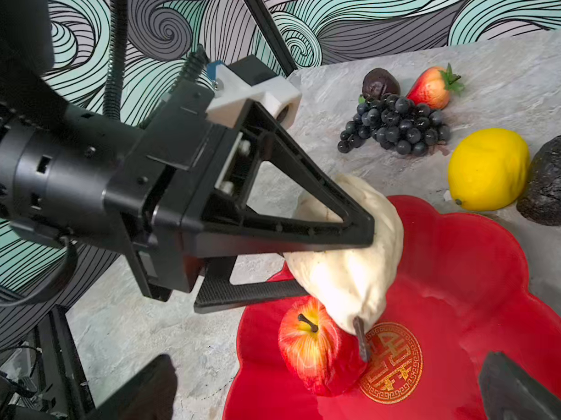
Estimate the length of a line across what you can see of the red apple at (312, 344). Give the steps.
Real size ≈ 7.3 cm
Endpoints: (283, 317), (355, 384)
Apparent size = √((355 - 283)² + (384 - 317)²) = 98 px
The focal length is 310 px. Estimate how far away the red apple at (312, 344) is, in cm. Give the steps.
Distance = focal length × real size / apparent size = 310 × 7.3 / 98 = 23.1 cm
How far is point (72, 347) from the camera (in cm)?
48.1
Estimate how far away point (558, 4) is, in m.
0.446
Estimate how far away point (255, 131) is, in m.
0.138
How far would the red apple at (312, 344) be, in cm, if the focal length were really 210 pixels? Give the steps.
Distance = focal length × real size / apparent size = 210 × 7.3 / 98 = 15.6 cm
